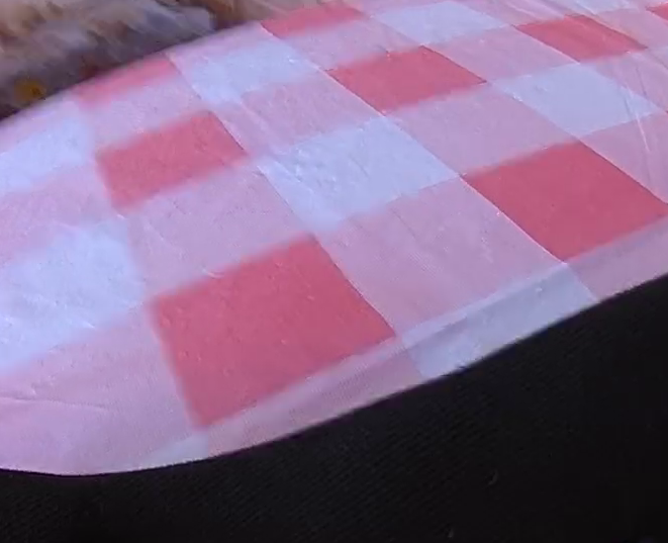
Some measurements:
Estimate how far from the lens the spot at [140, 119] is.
I'd estimate 10.9 in.

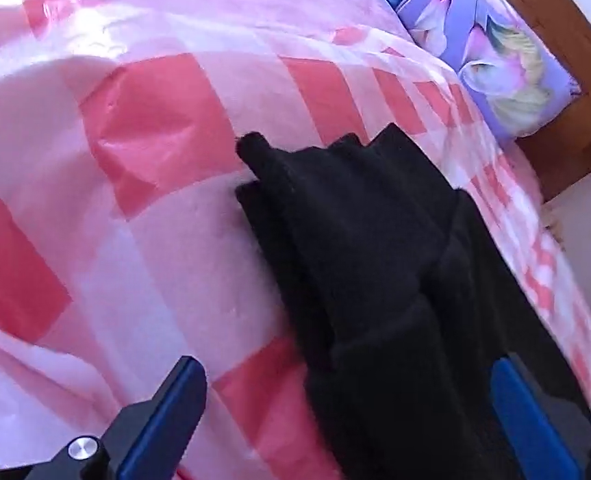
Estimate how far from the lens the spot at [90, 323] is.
I'd estimate 4.6 in.

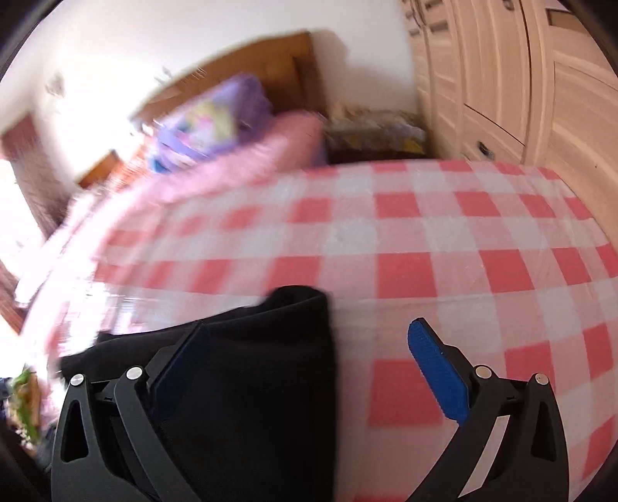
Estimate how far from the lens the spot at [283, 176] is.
I'd estimate 15.8 in.

